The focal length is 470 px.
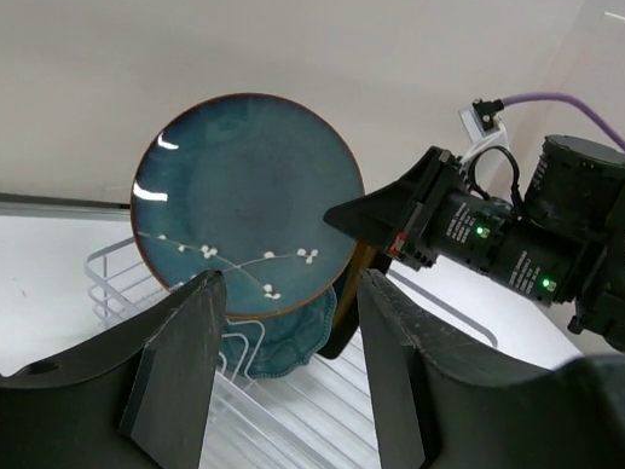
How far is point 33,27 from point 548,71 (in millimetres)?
888

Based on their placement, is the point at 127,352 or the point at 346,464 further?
the point at 346,464

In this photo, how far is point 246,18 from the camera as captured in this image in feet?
2.131

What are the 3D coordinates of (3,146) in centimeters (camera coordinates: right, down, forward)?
(-41.9, -11.9, 62.7)

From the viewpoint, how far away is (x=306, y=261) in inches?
17.61

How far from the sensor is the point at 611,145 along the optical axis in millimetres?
859

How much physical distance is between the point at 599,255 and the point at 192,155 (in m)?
0.338

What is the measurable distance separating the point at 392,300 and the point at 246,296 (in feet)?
1.116

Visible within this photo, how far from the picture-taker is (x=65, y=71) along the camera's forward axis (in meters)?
0.602

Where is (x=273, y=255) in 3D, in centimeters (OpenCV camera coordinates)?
(-3.7, 2.0, 44.8)

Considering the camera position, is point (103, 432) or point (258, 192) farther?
point (258, 192)

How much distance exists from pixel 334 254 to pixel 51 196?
0.487 metres

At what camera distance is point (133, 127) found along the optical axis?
68.1 cm

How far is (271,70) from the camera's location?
2.325ft

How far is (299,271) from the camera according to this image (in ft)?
1.467

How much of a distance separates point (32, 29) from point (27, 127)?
0.427 feet

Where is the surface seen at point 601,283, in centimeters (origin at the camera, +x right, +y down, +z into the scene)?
(19.9, 3.4, 32.6)

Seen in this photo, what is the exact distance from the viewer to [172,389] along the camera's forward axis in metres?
0.095

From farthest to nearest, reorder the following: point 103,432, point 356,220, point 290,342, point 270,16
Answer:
point 270,16 > point 290,342 > point 356,220 > point 103,432

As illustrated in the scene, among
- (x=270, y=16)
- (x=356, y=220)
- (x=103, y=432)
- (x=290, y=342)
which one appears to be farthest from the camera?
(x=270, y=16)

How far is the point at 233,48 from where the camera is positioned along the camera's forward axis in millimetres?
669

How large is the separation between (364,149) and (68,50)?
0.498m

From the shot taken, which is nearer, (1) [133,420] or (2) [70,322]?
(1) [133,420]
